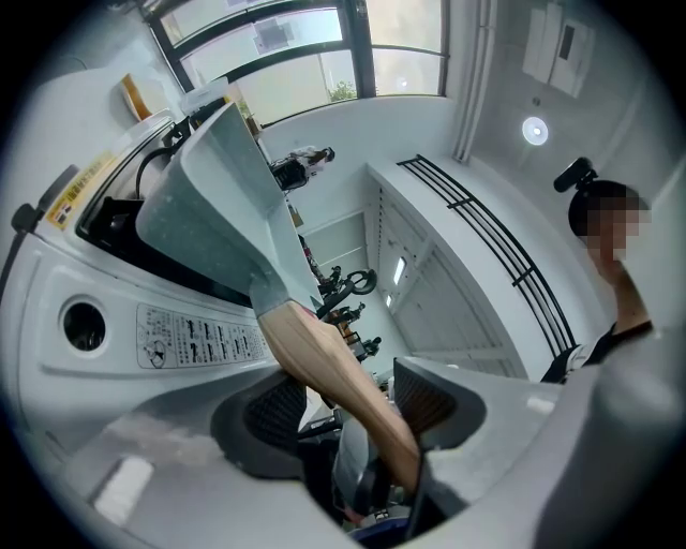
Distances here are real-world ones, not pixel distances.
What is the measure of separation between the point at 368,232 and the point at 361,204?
101.6 centimetres

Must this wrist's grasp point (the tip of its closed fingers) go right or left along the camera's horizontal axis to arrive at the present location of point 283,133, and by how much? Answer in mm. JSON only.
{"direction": "left", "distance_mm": 932}

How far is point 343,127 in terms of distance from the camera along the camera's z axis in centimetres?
204.7

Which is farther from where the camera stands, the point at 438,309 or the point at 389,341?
the point at 389,341

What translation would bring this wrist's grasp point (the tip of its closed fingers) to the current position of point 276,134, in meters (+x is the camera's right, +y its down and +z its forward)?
(-1.036, -2.146, 1.716)

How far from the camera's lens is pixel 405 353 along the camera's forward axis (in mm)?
5088

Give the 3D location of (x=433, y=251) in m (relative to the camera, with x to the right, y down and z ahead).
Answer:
(1.453, -0.406, 2.466)

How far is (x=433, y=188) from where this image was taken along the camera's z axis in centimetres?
243.6

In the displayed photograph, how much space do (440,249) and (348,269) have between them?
12.280ft

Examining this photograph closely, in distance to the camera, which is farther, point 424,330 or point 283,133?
point 424,330

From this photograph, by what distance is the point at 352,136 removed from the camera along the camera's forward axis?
2.225 meters

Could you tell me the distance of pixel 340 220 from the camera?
374.7 cm

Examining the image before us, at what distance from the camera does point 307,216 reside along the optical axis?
10.789 feet

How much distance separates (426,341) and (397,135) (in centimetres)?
504.7

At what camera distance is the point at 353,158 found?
2.559 m

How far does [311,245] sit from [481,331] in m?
4.012

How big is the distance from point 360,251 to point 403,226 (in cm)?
217.6

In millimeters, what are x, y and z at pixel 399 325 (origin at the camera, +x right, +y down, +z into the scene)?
(1886, 1746, 5402)

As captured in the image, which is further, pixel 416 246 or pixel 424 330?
pixel 424 330

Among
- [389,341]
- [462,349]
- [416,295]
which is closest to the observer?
[462,349]

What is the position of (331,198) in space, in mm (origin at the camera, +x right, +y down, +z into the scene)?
(-287, -1598, 3152)

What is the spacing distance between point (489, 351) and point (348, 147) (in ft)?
12.924

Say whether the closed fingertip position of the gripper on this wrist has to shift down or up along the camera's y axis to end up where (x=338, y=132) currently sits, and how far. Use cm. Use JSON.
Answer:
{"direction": "up", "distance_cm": 237.2}

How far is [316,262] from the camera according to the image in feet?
15.800

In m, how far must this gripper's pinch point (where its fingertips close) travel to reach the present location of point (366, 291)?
0.697

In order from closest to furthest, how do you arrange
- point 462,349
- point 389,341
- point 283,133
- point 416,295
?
1. point 283,133
2. point 462,349
3. point 416,295
4. point 389,341

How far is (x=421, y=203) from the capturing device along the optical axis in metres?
2.183
